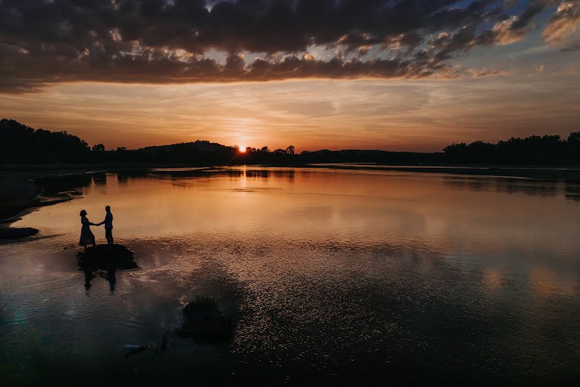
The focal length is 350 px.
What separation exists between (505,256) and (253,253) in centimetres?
1627

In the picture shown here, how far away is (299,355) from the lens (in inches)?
435

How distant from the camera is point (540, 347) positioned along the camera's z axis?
11508 mm

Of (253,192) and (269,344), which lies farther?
(253,192)

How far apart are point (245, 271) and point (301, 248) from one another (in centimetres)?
599

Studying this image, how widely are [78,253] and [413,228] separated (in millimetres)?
26129

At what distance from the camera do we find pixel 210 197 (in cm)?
5384

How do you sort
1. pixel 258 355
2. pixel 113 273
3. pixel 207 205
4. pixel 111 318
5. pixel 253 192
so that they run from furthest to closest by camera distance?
pixel 253 192 → pixel 207 205 → pixel 113 273 → pixel 111 318 → pixel 258 355

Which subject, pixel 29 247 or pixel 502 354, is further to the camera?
pixel 29 247

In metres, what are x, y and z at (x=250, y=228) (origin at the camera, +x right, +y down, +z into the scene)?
(-3.51, 3.05, 30.75)

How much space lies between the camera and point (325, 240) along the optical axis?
2625 cm

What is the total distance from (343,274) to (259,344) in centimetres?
783

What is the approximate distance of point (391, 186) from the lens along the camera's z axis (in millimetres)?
76688

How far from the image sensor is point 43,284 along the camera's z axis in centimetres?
1658

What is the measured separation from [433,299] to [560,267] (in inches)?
415

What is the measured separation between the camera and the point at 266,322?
13094 millimetres

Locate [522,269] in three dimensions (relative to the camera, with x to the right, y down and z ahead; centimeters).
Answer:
(1327, 433, 1984)

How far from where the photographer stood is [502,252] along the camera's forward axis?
23.4 meters

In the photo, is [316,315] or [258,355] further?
[316,315]

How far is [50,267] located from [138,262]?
14.5 feet

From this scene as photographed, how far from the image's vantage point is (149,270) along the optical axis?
61.9ft

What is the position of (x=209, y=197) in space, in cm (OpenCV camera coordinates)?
(-1233, 64, 5294)

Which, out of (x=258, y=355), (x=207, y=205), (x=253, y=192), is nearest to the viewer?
(x=258, y=355)
